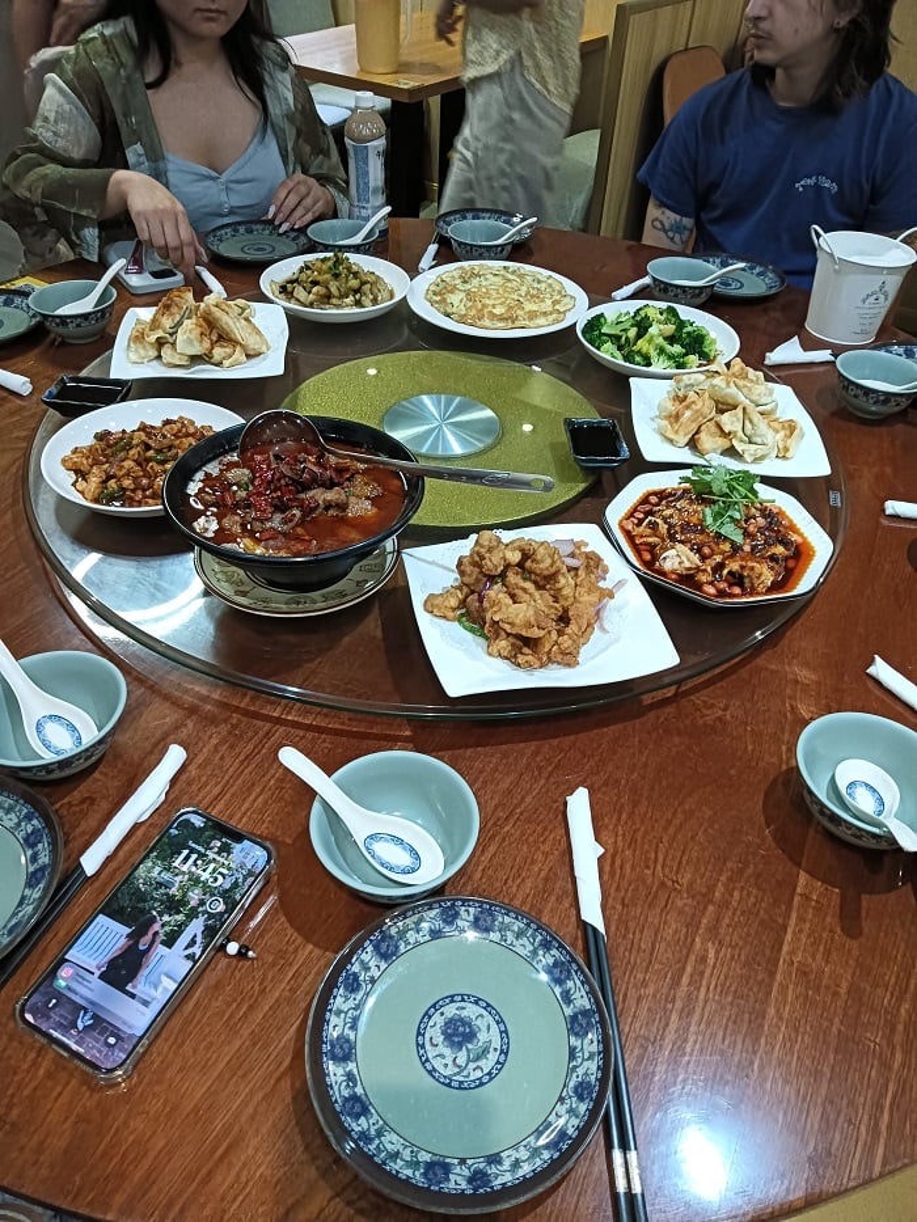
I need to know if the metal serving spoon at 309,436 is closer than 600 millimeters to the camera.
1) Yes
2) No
2
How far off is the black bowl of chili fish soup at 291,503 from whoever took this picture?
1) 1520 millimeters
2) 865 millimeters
2
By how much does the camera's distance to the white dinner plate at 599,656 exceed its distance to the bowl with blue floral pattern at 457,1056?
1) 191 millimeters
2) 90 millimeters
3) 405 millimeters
1
